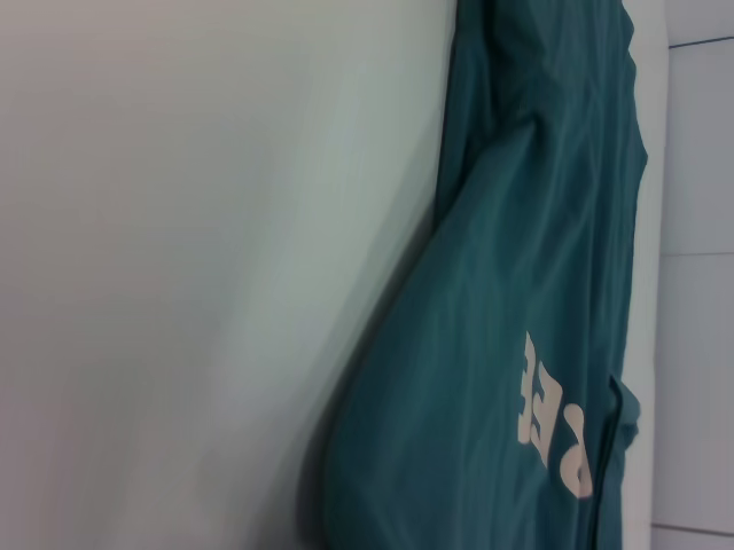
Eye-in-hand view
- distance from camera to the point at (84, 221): 12.0 cm
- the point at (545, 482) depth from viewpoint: 37.1 cm
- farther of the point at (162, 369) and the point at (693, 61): the point at (693, 61)
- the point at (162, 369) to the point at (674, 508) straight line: 88.1 cm
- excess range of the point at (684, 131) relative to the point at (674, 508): 22.3 cm
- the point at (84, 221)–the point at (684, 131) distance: 113.1 cm
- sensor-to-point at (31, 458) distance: 11.1 cm
